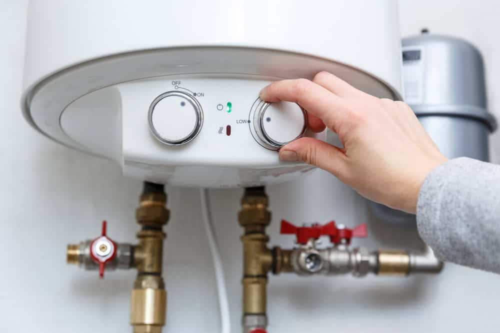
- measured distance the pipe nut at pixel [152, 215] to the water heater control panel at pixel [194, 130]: 21.4 centimeters
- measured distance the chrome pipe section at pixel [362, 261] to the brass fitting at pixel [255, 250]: 12.6 centimeters
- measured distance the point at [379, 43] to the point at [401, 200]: 15.8 centimeters
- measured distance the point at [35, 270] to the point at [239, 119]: 35.8 centimeters
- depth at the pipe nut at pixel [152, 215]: 95.7 centimeters
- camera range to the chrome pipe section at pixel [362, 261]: 98.0 centimeters
